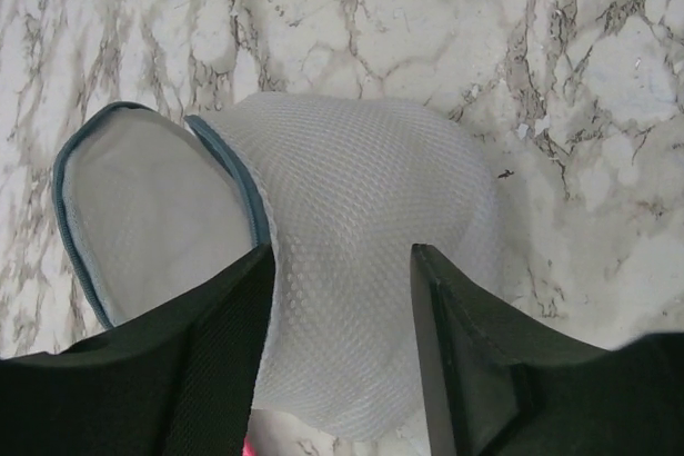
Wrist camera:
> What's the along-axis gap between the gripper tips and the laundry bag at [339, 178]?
about 4.6 cm
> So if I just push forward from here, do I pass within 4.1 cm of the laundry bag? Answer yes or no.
yes
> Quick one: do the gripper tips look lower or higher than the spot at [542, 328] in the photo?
higher
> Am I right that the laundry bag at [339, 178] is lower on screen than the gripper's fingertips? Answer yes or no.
no
